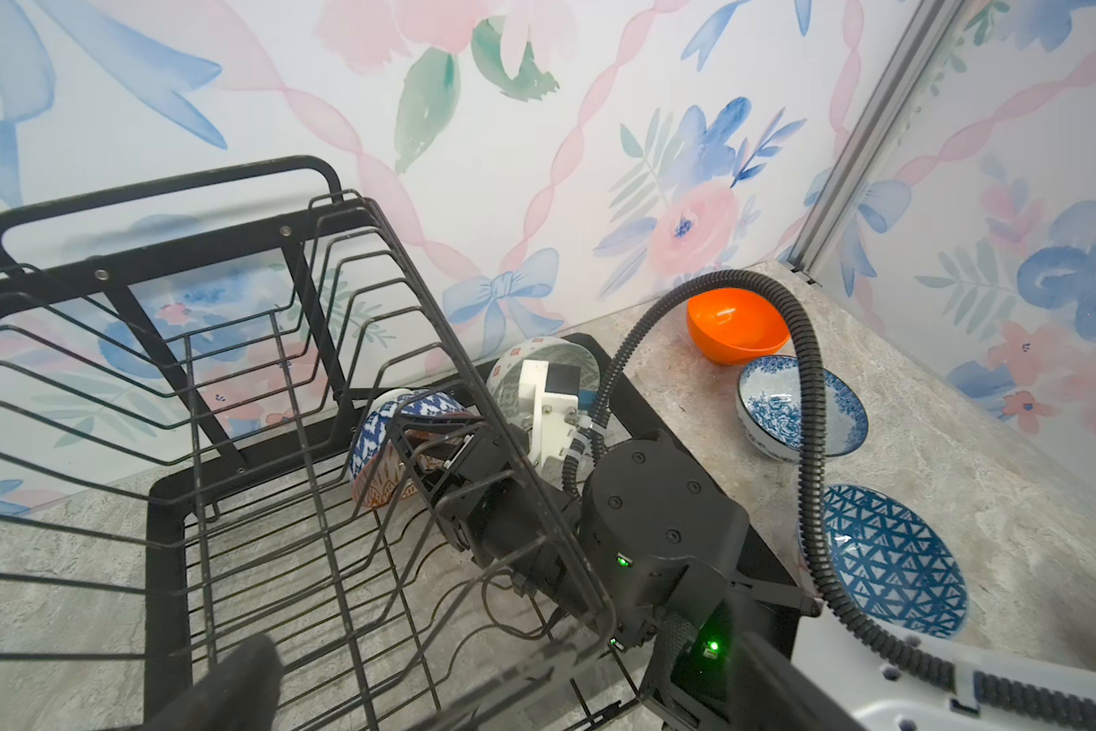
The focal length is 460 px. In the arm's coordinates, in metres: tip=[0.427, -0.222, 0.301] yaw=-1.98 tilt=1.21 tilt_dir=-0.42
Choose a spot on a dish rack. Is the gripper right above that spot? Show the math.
Dish rack: pixel (82, 626)
Spot straight below the gripper: (498, 704)
Offset right in the picture ≈ -0.326 m
Offset up in the picture ≈ 0.100 m
Picture right, in the arm's axes = (cos(yaw), sin(yaw)) = (cos(-1.98), sin(-1.98)) = (-0.398, -0.917)
Picture up, in the arm's axes = (-sin(yaw), cos(yaw)) = (0.917, -0.398)
Move = offset right × picture right + offset up × picture up = -0.326 × (-0.398, -0.917) + 0.100 × (0.917, -0.398) = (0.221, 0.259) m
New position = tip + move = (0.427, -0.222) + (0.221, 0.259) = (0.648, 0.037) m
Length of the move = √(0.221² + 0.259²) = 0.340 m
Lined up (within 0.02 m)? 0.340 ≥ 0.02, so no
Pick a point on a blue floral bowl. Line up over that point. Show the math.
Blue floral bowl: pixel (897, 568)
Spot straight below the gripper: (498, 704)
Offset right in the picture ≈ 0.334 m
Offset up in the picture ≈ 0.130 m
Picture right, in the arm's axes = (cos(yaw), sin(yaw)) = (cos(-1.98), sin(-1.98)) = (-0.398, -0.917)
Picture up, in the arm's axes = (-sin(yaw), cos(yaw)) = (0.917, -0.398)
Move = offset right × picture right + offset up × picture up = 0.334 × (-0.398, -0.917) + 0.130 × (0.917, -0.398) = (-0.014, -0.358) m
New position = tip + move = (0.427, -0.222) + (-0.014, -0.358) = (0.413, -0.580) m
Length of the move = √((-0.014)² + (-0.358)²) = 0.358 m
Already lined up (within 0.02 m)? 0.358 ≥ 0.02, so no
